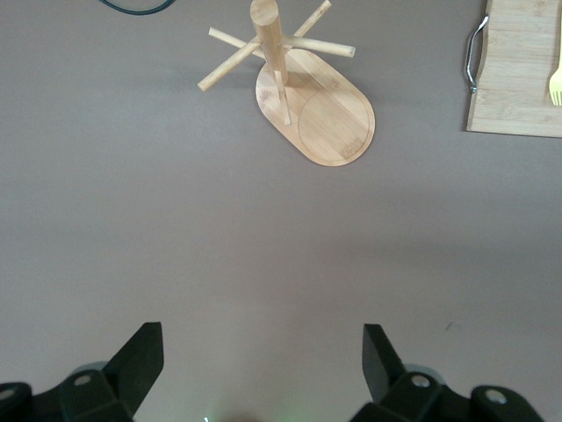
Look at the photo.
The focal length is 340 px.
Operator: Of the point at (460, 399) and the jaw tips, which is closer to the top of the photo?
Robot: The jaw tips are nearer the top of the photo than the point at (460, 399).
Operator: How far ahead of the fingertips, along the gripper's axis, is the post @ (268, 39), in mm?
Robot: About 178 mm, forward only.
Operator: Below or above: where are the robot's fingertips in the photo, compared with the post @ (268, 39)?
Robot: In the photo, the robot's fingertips are below the post @ (268, 39).
